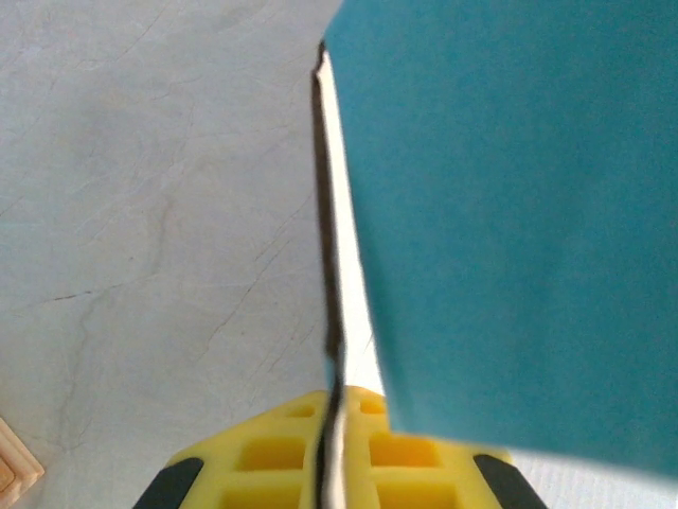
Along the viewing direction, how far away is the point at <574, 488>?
7.4 inches
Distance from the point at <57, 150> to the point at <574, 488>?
12.2 inches
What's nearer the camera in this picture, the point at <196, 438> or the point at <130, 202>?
The point at <196, 438>
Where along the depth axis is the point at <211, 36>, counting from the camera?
10.0 inches
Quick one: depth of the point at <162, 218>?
8.5 inches
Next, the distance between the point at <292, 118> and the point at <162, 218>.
3.6 inches
